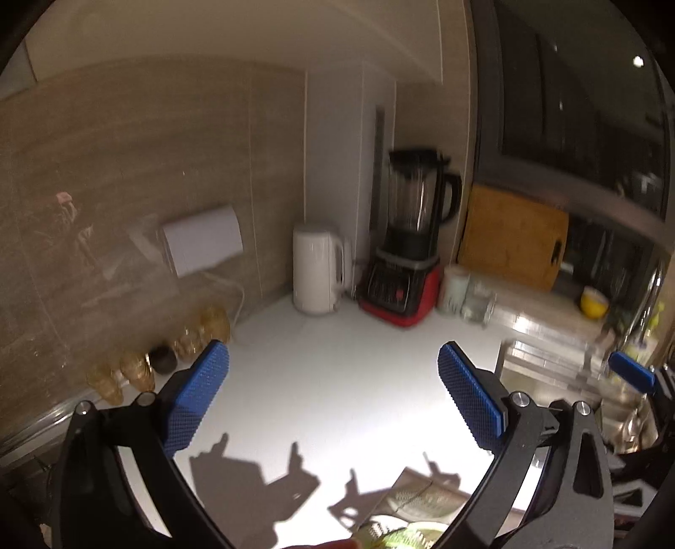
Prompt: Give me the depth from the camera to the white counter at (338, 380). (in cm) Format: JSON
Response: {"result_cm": 54.8}

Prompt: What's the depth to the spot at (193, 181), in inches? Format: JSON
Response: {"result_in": 19.7}

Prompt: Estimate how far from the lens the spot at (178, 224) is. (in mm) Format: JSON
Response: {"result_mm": 485}

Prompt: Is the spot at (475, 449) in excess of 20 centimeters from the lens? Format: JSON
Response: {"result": true}

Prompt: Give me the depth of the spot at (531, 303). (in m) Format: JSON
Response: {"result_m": 0.650}

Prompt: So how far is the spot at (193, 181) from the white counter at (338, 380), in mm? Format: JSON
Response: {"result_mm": 555}

